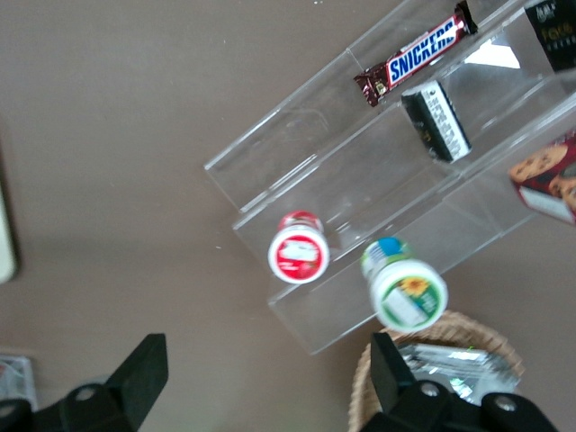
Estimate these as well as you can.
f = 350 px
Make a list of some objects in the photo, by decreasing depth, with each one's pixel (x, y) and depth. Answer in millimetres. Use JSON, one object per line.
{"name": "wicker basket", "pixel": [455, 329], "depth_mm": 489}
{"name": "clear plastic package", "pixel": [472, 374], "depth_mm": 454}
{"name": "chocolate bar", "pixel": [377, 81], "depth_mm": 402}
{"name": "clear acrylic display stand", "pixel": [365, 172], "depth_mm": 388}
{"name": "white bottle red label", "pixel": [299, 253], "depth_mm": 321}
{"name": "chocolate bar", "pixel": [427, 106], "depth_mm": 311}
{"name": "red cookie box", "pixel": [545, 181], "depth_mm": 268}
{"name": "white rounded object", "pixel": [409, 295], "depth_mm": 261}

